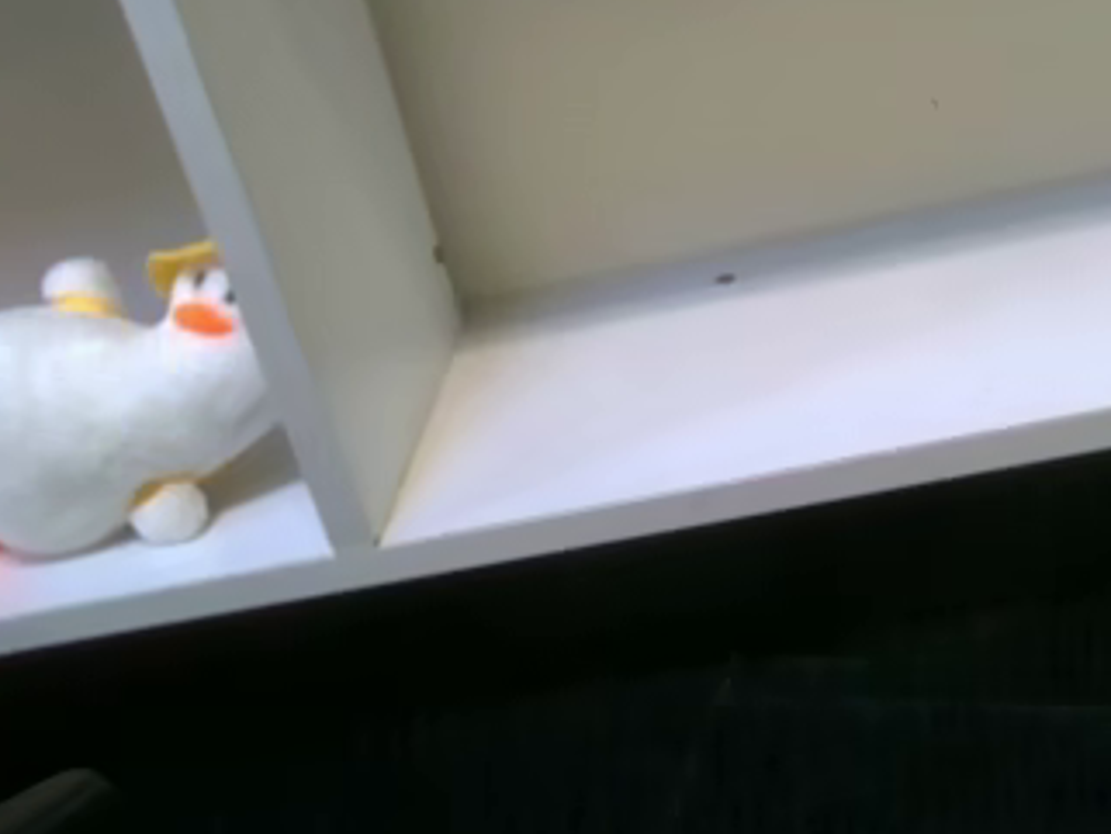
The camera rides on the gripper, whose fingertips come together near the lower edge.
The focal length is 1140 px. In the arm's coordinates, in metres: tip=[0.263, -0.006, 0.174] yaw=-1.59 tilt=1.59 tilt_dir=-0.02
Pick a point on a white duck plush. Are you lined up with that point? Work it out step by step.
White duck plush: pixel (88, 413)
Spot straight below the gripper: below the picture
Error right in the picture ≈ -0.188 m
Error up in the picture ≈ 0.222 m
Picture right, in the arm's axes = (cos(yaw), sin(yaw)) = (cos(-1.59), sin(-1.59)) = (-0.019, -1.000)
Picture up, in the arm's axes = (-sin(yaw), cos(yaw)) = (1.000, -0.019)
Move = error right × picture right + error up × picture up = -0.188 × (-0.019, -1.000) + 0.222 × (1.000, -0.019) = (0.226, 0.184) m
Target = tip + move = (0.263, -0.006) + (0.226, 0.184) = (0.489, 0.178) m
Distance to move = √(0.226² + 0.184²) = 0.291 m
Lined up (within 0.02 m)? 0.291 ≥ 0.02, so no
